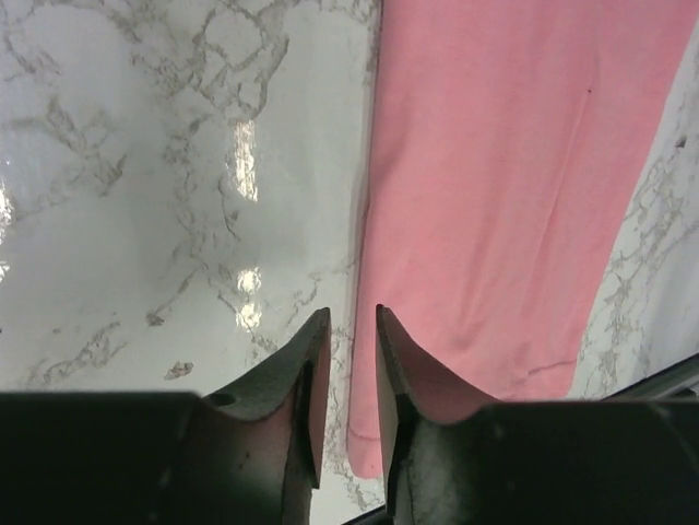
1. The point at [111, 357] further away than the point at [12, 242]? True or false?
true
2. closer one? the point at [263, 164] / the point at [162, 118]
the point at [162, 118]
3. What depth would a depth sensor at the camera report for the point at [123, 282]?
approx. 144 mm
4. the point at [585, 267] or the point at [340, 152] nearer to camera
the point at [340, 152]
